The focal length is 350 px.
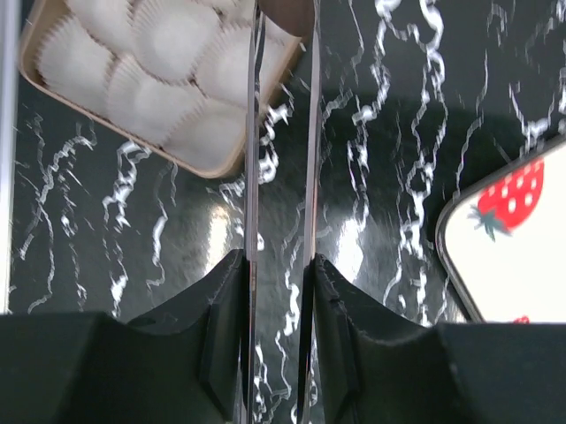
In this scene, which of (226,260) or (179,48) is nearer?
(226,260)

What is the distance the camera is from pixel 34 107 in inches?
12.77

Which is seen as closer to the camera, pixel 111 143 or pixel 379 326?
pixel 379 326

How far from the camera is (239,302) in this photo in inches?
5.26

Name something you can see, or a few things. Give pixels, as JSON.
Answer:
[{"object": "box", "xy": [217, 163]}]

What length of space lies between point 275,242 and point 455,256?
0.175 meters

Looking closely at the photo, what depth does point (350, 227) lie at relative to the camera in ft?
1.107

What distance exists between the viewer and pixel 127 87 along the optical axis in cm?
29.9

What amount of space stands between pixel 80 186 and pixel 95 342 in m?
0.349

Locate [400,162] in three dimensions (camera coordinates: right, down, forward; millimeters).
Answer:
(111, -50, 330)

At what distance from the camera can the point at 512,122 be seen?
32.4 centimetres

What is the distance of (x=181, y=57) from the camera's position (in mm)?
290

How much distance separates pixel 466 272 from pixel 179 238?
28.3 cm

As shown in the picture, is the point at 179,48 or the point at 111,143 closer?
the point at 179,48

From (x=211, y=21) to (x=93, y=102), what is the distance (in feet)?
0.394

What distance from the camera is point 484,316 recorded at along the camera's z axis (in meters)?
0.341

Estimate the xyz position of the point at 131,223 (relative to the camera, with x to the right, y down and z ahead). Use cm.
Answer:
(-15.0, 0.8, 33.8)

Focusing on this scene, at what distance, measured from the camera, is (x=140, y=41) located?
0.287 metres
